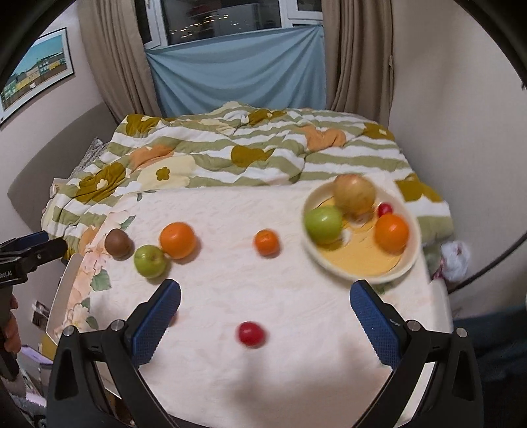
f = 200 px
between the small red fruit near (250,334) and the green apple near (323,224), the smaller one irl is the small red fruit.
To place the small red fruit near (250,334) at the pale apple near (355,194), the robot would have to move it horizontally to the right in the image.
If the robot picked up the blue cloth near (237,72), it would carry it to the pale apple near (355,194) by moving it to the right in the frame.
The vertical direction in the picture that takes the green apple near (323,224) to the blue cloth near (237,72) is up.
